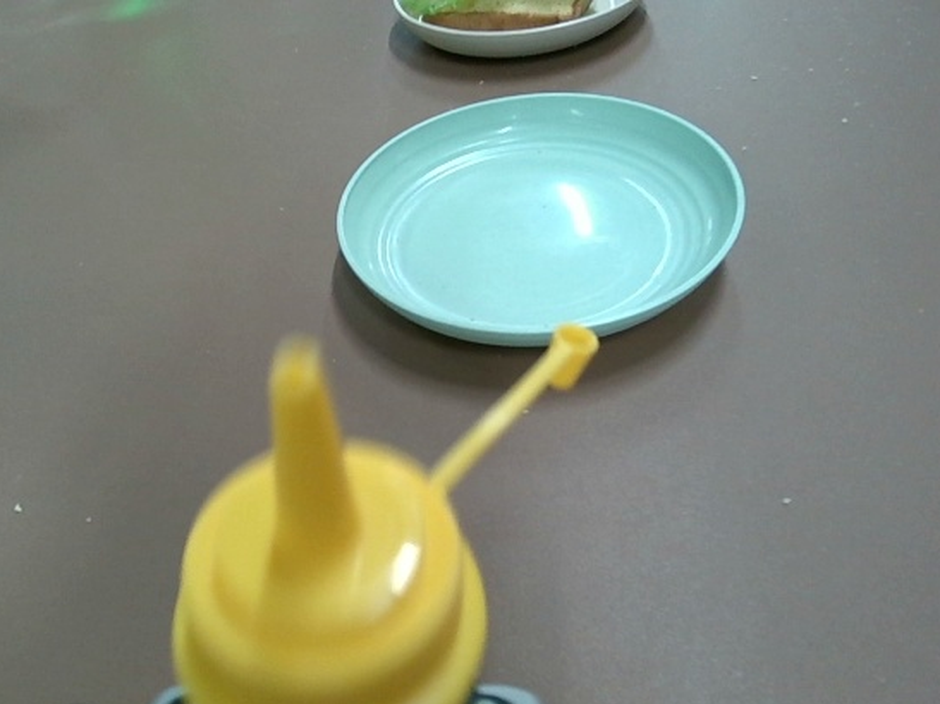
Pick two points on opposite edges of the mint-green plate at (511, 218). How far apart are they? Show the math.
Real span ≈ 19.4 cm
Opposite edges: (340, 247), (743, 189)
Apparent span = sqrt((743 - 340)^2 + (247 - 189)^2) = 407 px
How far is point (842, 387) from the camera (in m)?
0.268
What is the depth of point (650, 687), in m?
0.210
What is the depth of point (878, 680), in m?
0.202
